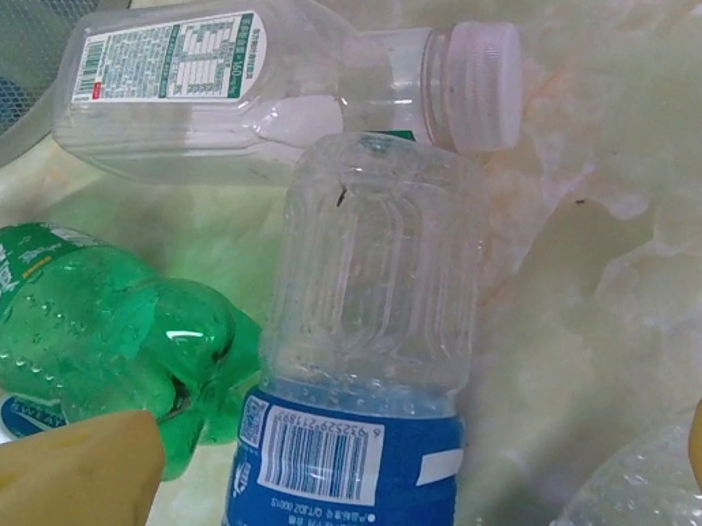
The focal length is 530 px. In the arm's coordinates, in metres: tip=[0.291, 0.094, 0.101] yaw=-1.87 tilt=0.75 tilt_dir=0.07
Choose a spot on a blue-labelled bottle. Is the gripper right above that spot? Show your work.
Blue-labelled bottle: pixel (371, 305)
Spot straight below the gripper: (510, 398)
Offset right in the image ~ -0.024 m
Offset up in the image ~ 0.026 m
Image right, in the arm's axes = (cos(yaw), sin(yaw)) = (cos(-1.87), sin(-1.87)) = (-0.295, -0.956)
Image up, in the arm's axes = (-sin(yaw), cos(yaw)) = (0.956, -0.295)
Move = offset right * image right + offset up * image up = -0.024 * (-0.295, -0.956) + 0.026 * (0.956, -0.295) = (0.032, 0.015) m
Goal = tip + move = (0.291, 0.094) + (0.032, 0.015) = (0.323, 0.109) m
Distance to move = sqrt(0.032**2 + 0.015**2) = 0.035 m
Lined up (within 0.02 m)? 0.035 >= 0.02, so no
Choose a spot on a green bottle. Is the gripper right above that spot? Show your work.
Green bottle: pixel (97, 331)
Spot straight below the gripper: (510, 398)
Offset right in the image ~ -0.113 m
Offset up in the image ~ 0.024 m
Image right, in the arm's axes = (cos(yaw), sin(yaw)) = (cos(-1.87), sin(-1.87)) = (-0.295, -0.956)
Image up, in the arm's axes = (-sin(yaw), cos(yaw)) = (0.956, -0.295)
Move = offset right * image right + offset up * image up = -0.113 * (-0.295, -0.956) + 0.024 * (0.956, -0.295) = (0.056, 0.101) m
Goal = tip + move = (0.291, 0.094) + (0.056, 0.101) = (0.347, 0.195) m
Distance to move = sqrt(0.056**2 + 0.101**2) = 0.115 m
Lined up (within 0.02 m)? 0.115 >= 0.02, so no
